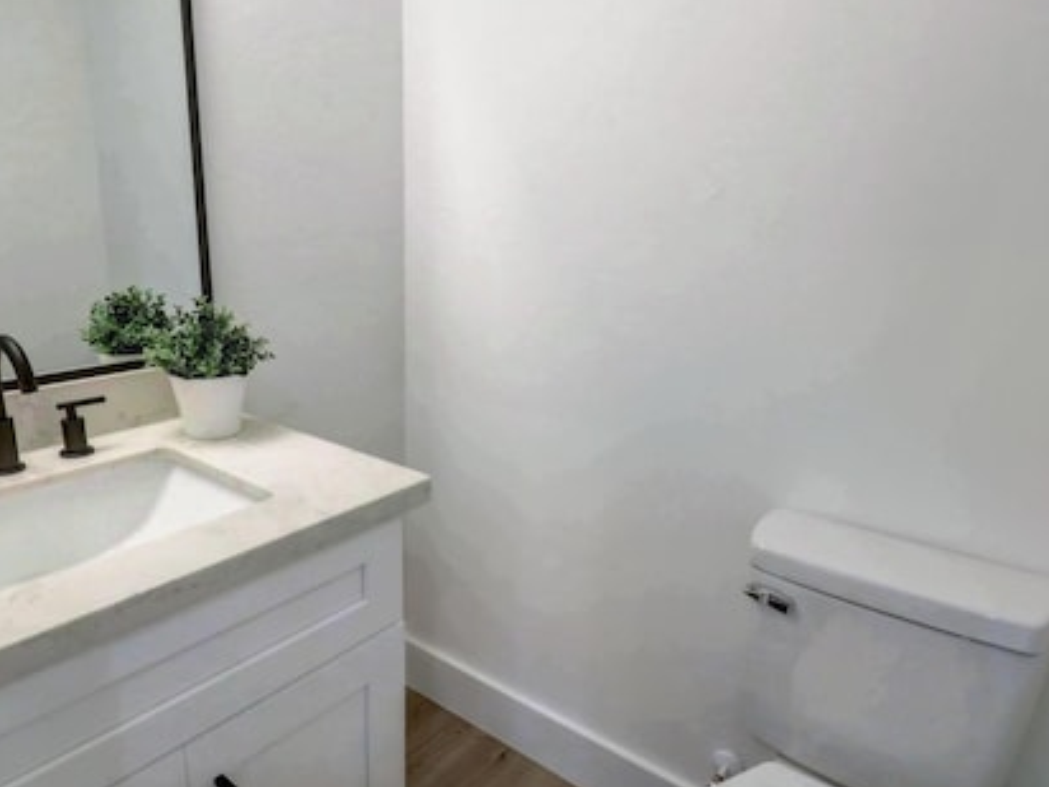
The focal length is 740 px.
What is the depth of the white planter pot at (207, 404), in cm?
124.5
